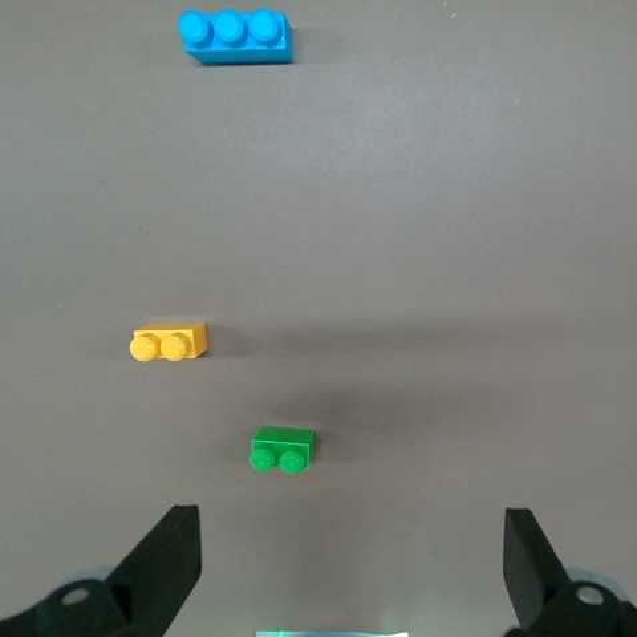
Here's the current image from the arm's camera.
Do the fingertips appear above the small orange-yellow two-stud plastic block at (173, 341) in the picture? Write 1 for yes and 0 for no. 0
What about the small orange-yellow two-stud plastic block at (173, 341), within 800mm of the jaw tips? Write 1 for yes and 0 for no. 1
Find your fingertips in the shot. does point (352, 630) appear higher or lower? lower
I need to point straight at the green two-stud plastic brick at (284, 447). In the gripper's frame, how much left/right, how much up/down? 102mm to the left, 105mm down
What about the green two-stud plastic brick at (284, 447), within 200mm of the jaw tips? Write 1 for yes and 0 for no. 0
